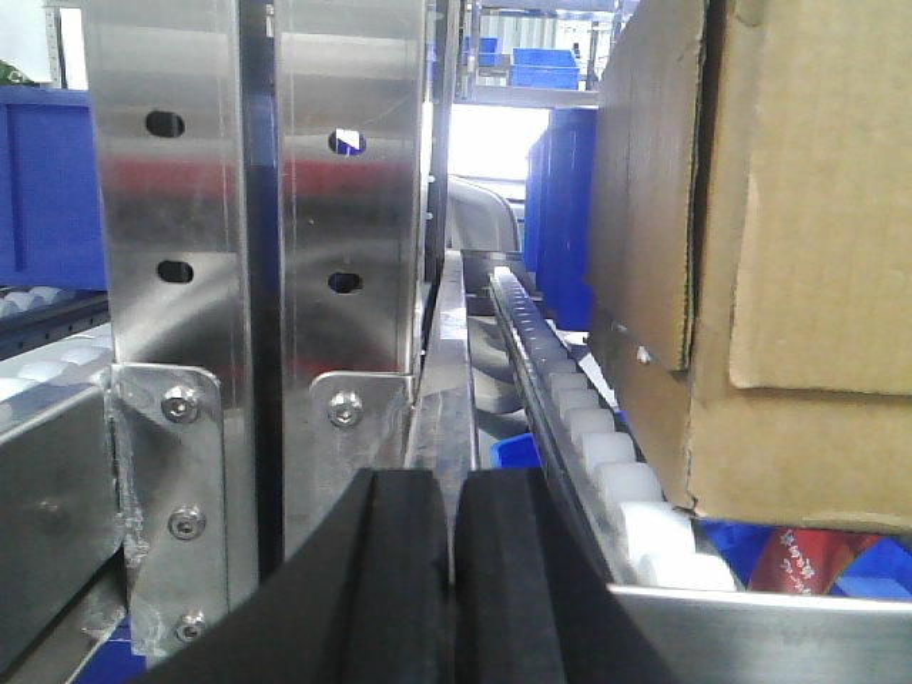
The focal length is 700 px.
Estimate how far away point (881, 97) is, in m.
0.21
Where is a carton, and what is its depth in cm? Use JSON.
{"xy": [751, 231], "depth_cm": 21.9}
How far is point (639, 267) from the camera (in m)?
0.33
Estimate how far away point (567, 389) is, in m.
0.43
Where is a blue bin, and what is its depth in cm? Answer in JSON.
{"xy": [49, 178], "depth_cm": 65.5}
